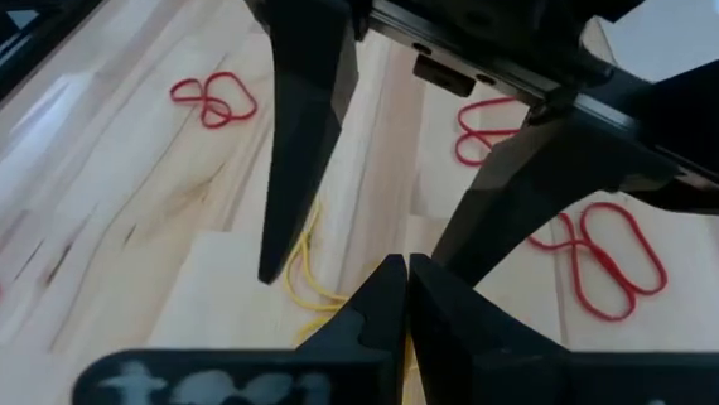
Is point x=77, y=182 located more distant from the camera compared to point x=491, y=8? True or false? Answer: true
Is point x=328, y=246 located more distant from the camera compared to point x=458, y=144? True or false? Answer: false
Is point x=260, y=56 located more distant from the camera compared to point x=290, y=295? True or false? Answer: true
